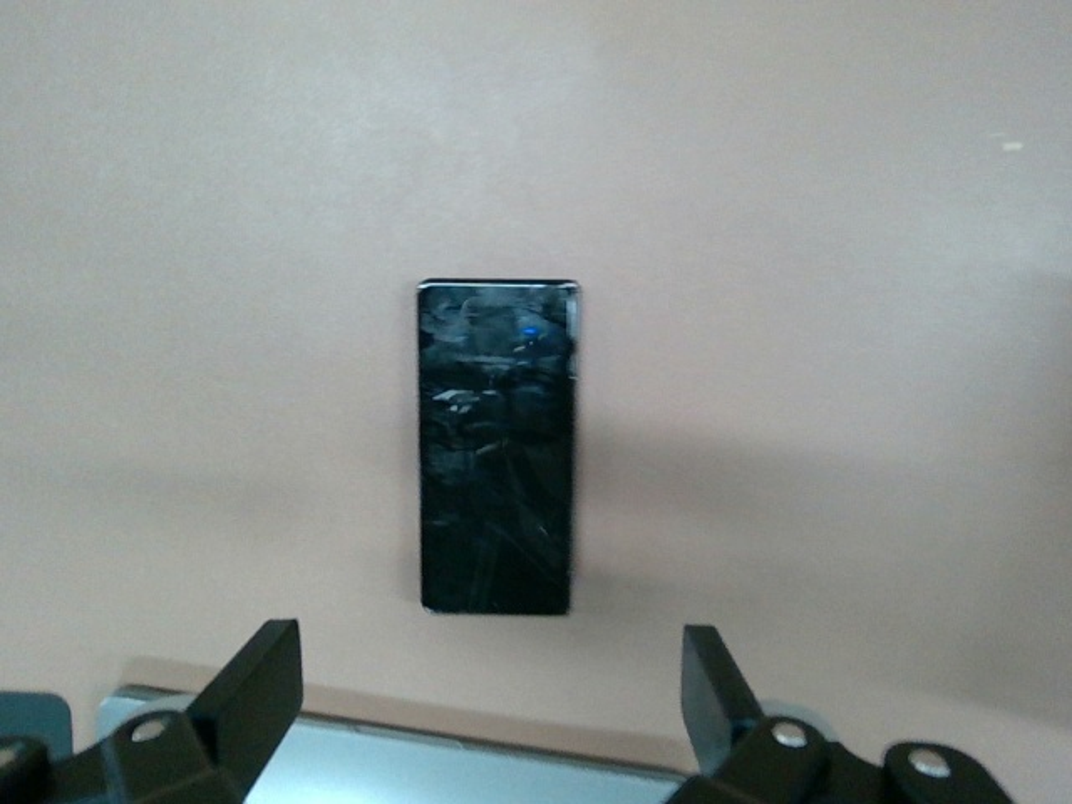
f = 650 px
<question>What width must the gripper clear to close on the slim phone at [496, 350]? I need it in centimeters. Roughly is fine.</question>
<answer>Just about 7 cm.</answer>
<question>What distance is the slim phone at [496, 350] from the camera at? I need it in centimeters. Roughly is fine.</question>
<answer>That's 28 cm.</answer>
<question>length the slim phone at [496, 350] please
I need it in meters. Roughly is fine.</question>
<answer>Somewhere around 0.15 m.</answer>
